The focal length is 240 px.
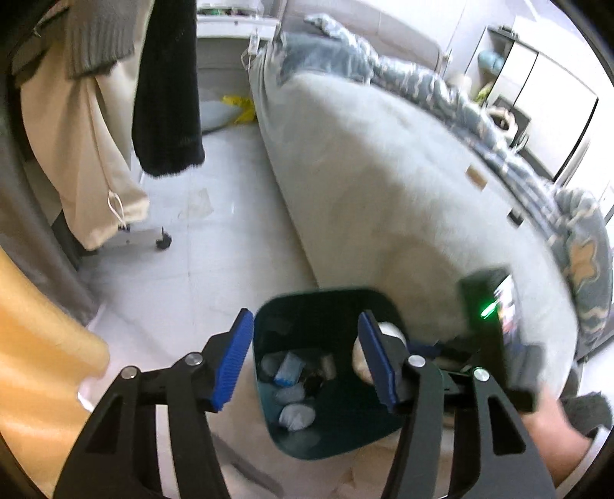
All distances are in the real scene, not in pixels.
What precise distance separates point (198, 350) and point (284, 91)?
2.903 ft

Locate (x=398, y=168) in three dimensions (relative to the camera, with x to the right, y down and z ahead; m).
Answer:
(0.150, -0.139, 0.343)

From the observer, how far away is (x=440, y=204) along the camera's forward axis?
0.952 ft

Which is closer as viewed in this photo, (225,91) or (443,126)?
(443,126)

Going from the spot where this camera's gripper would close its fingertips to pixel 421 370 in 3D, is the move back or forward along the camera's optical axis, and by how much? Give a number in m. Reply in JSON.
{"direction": "back", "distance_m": 0.063}

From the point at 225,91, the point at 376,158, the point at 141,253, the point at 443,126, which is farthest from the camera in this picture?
the point at 225,91

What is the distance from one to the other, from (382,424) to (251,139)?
1.233 meters

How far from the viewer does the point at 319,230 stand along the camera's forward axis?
1.733 ft

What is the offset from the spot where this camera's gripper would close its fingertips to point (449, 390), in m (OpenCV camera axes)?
(0.051, 0.013, -0.069)

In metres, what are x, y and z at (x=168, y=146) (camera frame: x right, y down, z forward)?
(-0.250, -0.197, 0.346)

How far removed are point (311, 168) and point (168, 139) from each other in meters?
0.341

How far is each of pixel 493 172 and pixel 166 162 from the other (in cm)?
90.8

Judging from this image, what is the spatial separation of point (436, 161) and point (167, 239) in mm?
694

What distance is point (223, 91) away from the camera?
131.9 cm

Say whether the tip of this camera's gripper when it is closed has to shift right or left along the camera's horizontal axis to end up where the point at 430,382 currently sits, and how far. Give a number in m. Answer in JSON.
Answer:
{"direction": "right", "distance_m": 0.042}

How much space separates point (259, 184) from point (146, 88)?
640 mm

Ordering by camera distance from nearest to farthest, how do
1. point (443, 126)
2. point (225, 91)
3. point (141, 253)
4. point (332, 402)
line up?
point (332, 402) < point (141, 253) < point (443, 126) < point (225, 91)

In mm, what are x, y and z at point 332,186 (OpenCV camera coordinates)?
(56, -139, 470)

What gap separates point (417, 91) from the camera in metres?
0.803

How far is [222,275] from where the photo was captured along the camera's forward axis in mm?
611

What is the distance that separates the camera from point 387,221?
340mm

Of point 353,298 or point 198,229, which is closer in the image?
point 353,298

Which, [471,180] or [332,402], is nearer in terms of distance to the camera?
[471,180]

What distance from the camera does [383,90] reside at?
2.739 feet

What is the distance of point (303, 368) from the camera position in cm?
49.4

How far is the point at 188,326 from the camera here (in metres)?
0.506

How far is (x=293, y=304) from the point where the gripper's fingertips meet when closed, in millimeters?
207
